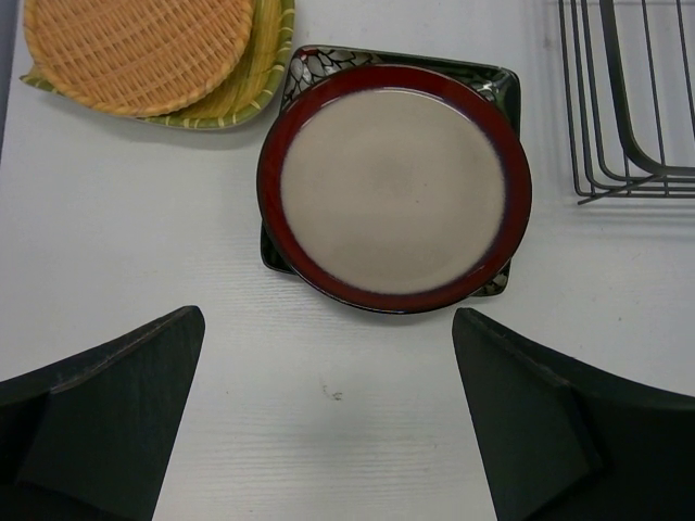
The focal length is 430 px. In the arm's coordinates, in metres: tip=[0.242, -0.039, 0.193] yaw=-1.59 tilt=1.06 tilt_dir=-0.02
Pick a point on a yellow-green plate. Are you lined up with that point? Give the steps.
Yellow-green plate: at (255, 81)
Spot straight below the gripper: (333, 331)
Gap right in the image ≈ -0.066 m
Gap up in the image ≈ 0.200 m
Image right, in the arm's axes = (cos(yaw), sin(yaw)) = (cos(-1.59), sin(-1.59)) = (-0.019, -1.000)
Image up, in the arm's axes = (-sin(yaw), cos(yaw)) = (1.000, -0.019)
Move = gap right * image right + gap up * image up = -0.066 * (-0.019, -1.000) + 0.200 * (1.000, -0.019) = (0.201, 0.062) m
Goal = tip + move = (0.242, -0.039) + (0.201, 0.062) = (0.443, 0.023) m
Distance to move = sqrt(0.201^2 + 0.062^2) = 0.210 m
Lined up (within 0.02 m)? 0.210 >= 0.02, so no
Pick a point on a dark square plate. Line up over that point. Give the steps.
Dark square plate: at (494, 85)
Spot straight below the gripper: (333, 331)
Gap right in the image ≈ 0.127 m
Gap up in the image ≈ 0.195 m
Image right, in the arm's axes = (cos(yaw), sin(yaw)) = (cos(-1.59), sin(-1.59)) = (-0.019, -1.000)
Image up, in the arm's axes = (-sin(yaw), cos(yaw)) = (1.000, -0.019)
Move = gap right * image right + gap up * image up = 0.127 * (-0.019, -1.000) + 0.195 * (1.000, -0.019) = (0.193, -0.131) m
Goal = tip + move = (0.242, -0.039) + (0.193, -0.131) = (0.435, -0.170) m
Distance to move = sqrt(0.193^2 + (-0.131)^2) = 0.233 m
Lined up before moving (within 0.02 m)? 0.233 >= 0.02, so no
